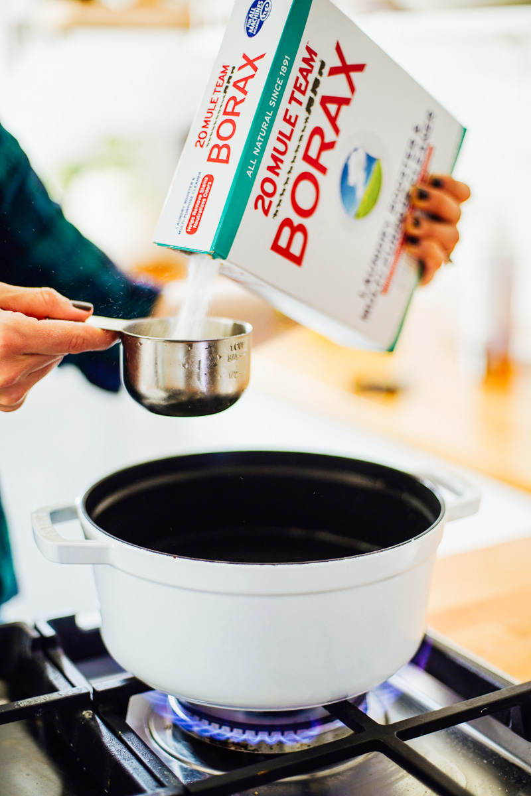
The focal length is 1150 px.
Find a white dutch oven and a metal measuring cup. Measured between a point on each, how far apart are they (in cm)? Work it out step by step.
White dutch oven: pixel (259, 572), depth ≈ 65.9 cm
Metal measuring cup: pixel (182, 365), depth ≈ 76.0 cm
Offset across the image ≈ 13.2 cm
Depth offset = 76.0 - 65.9 = 10.1 cm
Straight-line distance = √(offset across the image² + depth offset²) = √(13.2² + 10.1²) = 16.6 cm
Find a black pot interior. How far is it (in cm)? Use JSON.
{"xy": [262, 505], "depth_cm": 88.5}
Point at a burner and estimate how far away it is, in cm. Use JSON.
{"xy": [242, 727], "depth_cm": 73.7}
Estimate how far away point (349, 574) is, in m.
0.672
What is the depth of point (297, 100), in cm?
78.6
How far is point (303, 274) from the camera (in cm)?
83.8
